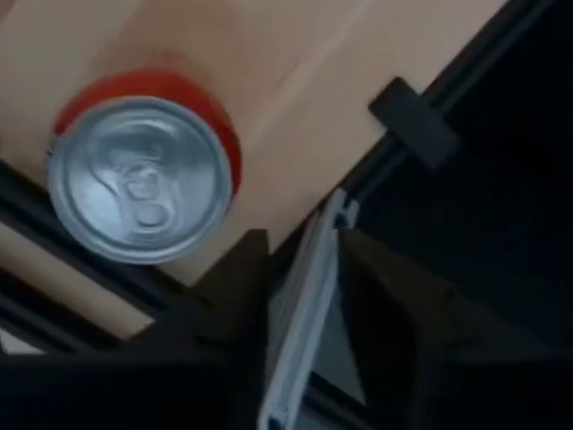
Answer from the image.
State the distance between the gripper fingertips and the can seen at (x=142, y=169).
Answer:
About 6.1 cm
